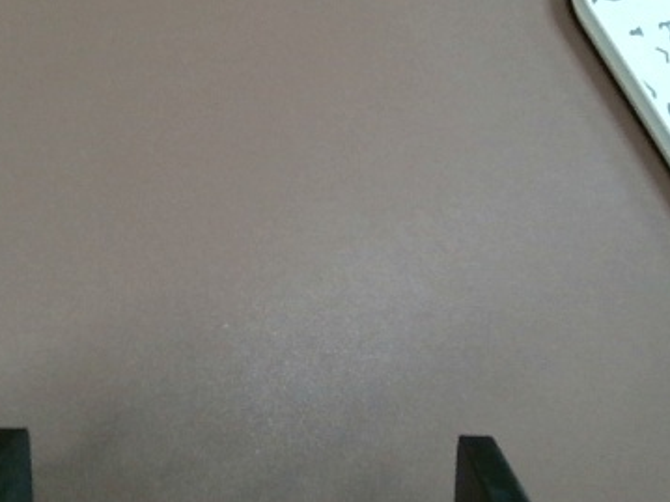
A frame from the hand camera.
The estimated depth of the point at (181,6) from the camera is 10.5 inches.
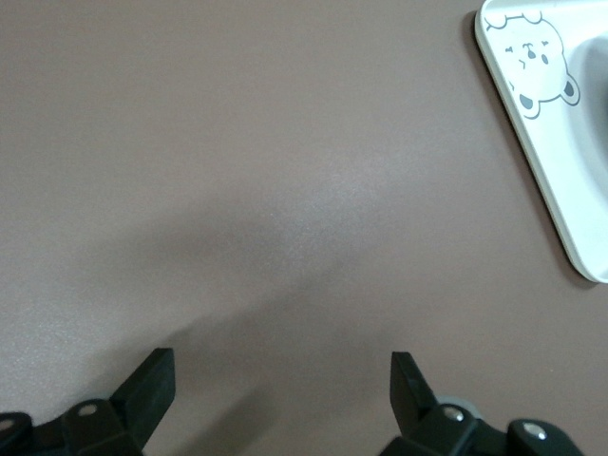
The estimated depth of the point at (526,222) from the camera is 11.8 inches.
